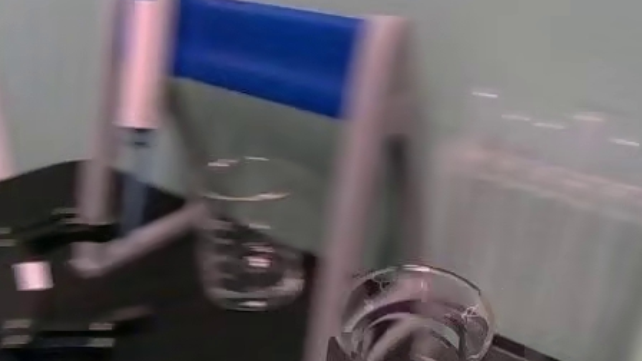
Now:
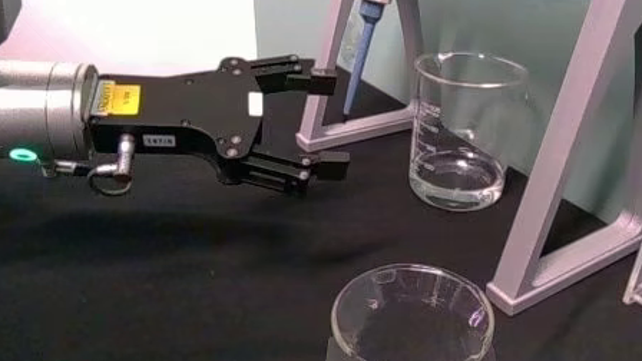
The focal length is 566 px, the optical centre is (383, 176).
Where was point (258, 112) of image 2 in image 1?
[39, 284]
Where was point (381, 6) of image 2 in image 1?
[151, 131]
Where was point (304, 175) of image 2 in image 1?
[105, 342]
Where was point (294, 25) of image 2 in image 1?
[44, 126]
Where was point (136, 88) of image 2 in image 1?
out of view
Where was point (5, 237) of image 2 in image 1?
out of view
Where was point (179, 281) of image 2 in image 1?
out of view
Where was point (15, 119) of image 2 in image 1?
out of view
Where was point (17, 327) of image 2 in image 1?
out of view
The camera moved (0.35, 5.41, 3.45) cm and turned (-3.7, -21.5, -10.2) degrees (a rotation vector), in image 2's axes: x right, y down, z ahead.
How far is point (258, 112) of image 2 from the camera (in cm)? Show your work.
Same point in image 1: (39, 284)
Lens distortion: small
With the camera's turn undone = (39, 284) rotated by (3.7, 21.5, 10.2) degrees = (278, 198)
Parallax in y = 198 - 112 = 86 px
Pixels from centre = 198 - 176 = 22 px
Depth = (focal length * move down - pixels from centre * move ahead) / parallax = (566 * 5.41 - 22 * 3.45) / 86 = (3062.06 - 75.9) / 86 = 2986.16 / 86 = 34.7 cm
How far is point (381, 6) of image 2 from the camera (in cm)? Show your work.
Same point in image 1: (151, 131)
Lens distortion: small
With the camera's turn undone = (151, 131) rotated by (3.7, 21.5, 10.2) degrees = (387, 79)
Parallax in y = 79 - 6 = 73 px
Pixels from centre = 79 - 176 = -97 px
Depth = (focal length * move down - pixels from centre * move ahead) / parallax = (566 * 5.41 - (-97) * 3.45) / 73 = (3062.06 - (-334.65)) / 73 = 3396.71 / 73 = 46.5 cm
